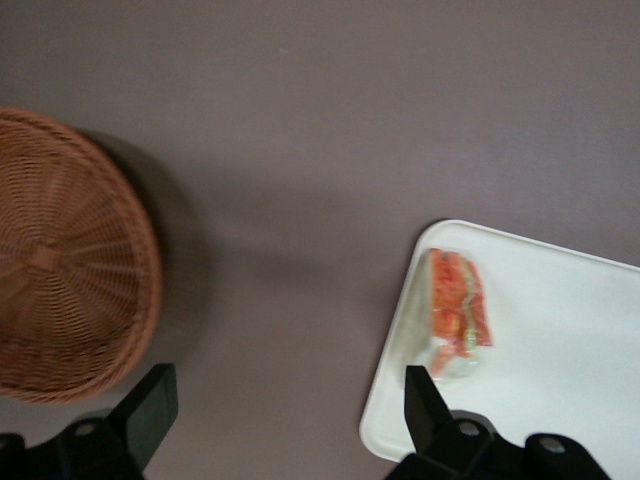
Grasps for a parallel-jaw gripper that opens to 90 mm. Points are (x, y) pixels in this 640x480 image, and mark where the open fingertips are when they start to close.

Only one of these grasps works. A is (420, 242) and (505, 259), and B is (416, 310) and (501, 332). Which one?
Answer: B

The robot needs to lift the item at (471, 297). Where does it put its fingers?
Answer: [[412, 312], [505, 330]]

